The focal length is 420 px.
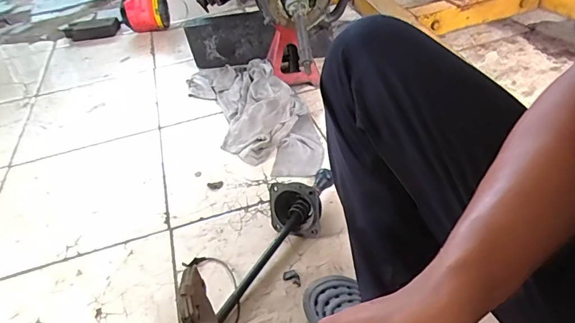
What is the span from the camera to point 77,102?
1.29m

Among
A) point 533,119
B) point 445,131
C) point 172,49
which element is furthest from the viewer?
point 172,49

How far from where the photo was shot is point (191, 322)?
2.015 feet

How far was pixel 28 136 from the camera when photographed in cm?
116.0

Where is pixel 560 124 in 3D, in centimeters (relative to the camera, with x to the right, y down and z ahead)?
(20.8, -2.8, 32.2)

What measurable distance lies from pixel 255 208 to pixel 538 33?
97.4 cm

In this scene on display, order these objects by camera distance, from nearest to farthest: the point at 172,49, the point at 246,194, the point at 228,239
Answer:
the point at 228,239, the point at 246,194, the point at 172,49

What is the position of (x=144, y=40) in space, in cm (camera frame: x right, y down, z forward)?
(-53.7, -45.7, 158.7)

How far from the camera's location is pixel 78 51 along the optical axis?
60.58 inches

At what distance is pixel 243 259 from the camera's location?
0.79m

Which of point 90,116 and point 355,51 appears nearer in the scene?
point 355,51

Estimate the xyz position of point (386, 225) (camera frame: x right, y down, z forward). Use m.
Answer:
(0.113, 0.073, 0.480)

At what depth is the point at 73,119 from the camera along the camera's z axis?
1190 mm

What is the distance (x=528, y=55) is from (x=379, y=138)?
3.022 feet

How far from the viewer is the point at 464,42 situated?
1.26 meters

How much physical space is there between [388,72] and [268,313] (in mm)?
450

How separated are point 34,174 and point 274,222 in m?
0.63

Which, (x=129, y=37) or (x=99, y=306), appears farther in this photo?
(x=129, y=37)

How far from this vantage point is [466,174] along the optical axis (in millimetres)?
439

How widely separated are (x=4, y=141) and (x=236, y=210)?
2.344 feet

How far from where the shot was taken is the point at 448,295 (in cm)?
29.1

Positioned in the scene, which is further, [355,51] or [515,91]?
[515,91]

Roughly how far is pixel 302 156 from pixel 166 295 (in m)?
0.43
